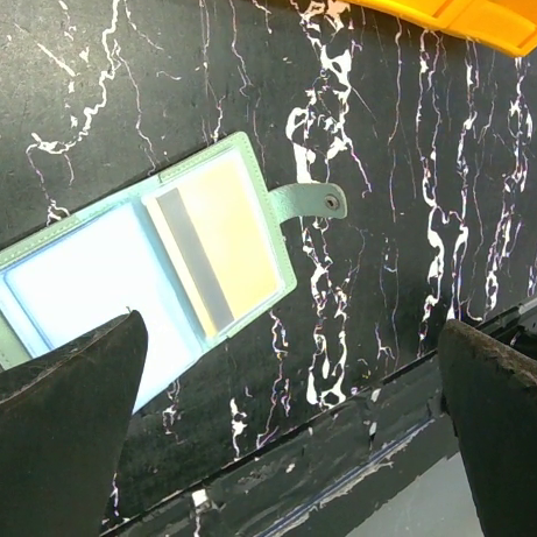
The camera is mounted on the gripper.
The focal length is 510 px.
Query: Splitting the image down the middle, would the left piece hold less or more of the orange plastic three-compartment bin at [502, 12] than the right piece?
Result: less
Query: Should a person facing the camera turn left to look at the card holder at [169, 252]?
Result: no
